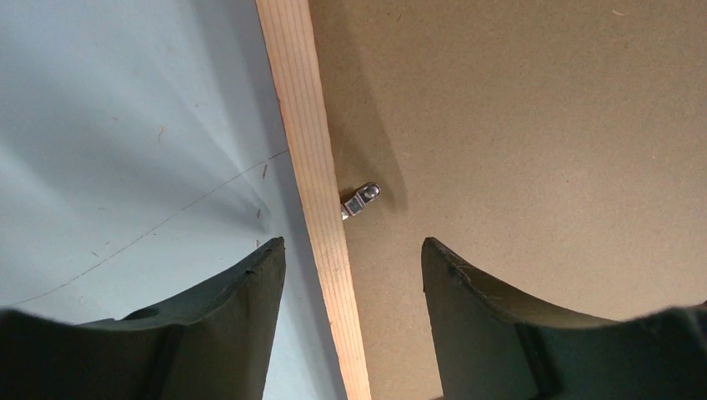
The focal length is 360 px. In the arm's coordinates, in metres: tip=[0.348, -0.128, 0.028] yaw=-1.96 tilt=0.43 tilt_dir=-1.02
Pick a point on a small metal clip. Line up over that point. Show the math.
Small metal clip: pixel (360, 200)
Going straight down, the gripper lands at: (351, 243)
Error right in the image ≈ 0.007 m
Error up in the image ≈ 0.015 m
Image right, in the arm's axes = (cos(yaw), sin(yaw)) = (cos(-1.96), sin(-1.96)) = (-0.379, -0.925)
Image up, in the arm's axes = (-sin(yaw), cos(yaw)) = (0.925, -0.379)
Move = error right · image right + error up · image up = 0.007 · (-0.379, -0.925) + 0.015 · (0.925, -0.379) = (0.011, -0.012) m
Goal = tip + move = (0.348, -0.128) + (0.011, -0.012) = (0.359, -0.140) m
Length of the move = √(0.011² + (-0.012)²) = 0.016 m
Lined up before moving (within 0.02 m)? 0.016 < 0.02, so yes
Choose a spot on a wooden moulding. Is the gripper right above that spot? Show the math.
Wooden moulding: pixel (313, 167)
Going straight down, the gripper lands at: (351, 243)
Error right in the image ≈ -0.013 m
Error up in the image ≈ 0.037 m
Image right, in the arm's axes = (cos(yaw), sin(yaw)) = (cos(-1.96), sin(-1.96)) = (-0.379, -0.925)
Image up, in the arm's axes = (-sin(yaw), cos(yaw)) = (0.925, -0.379)
Move = error right · image right + error up · image up = -0.013 · (-0.379, -0.925) + 0.037 · (0.925, -0.379) = (0.039, -0.002) m
Goal = tip + move = (0.348, -0.128) + (0.039, -0.002) = (0.387, -0.130) m
Length of the move = √(0.039² + (-0.002)²) = 0.039 m
Lined up (within 0.02 m)? 0.039 ≥ 0.02, so no
